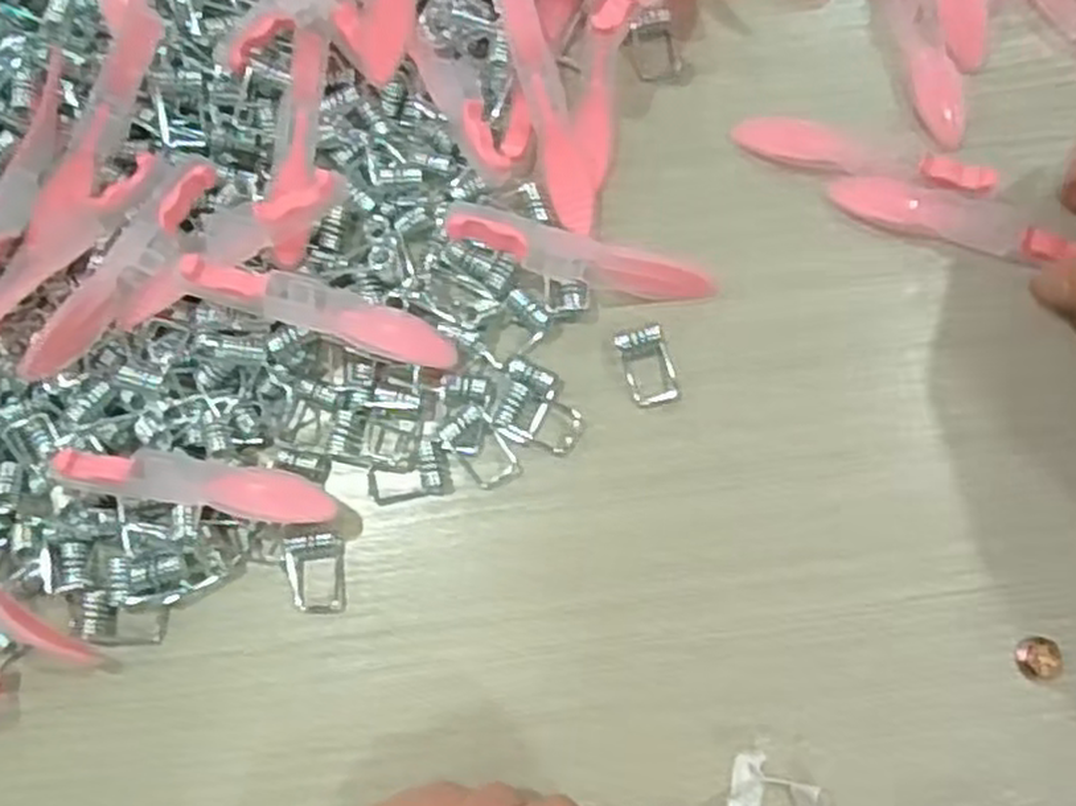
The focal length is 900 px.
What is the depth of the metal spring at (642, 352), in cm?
26.2
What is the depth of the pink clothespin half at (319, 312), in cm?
25.3
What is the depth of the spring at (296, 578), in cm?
25.2
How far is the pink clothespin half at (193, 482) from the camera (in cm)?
25.0
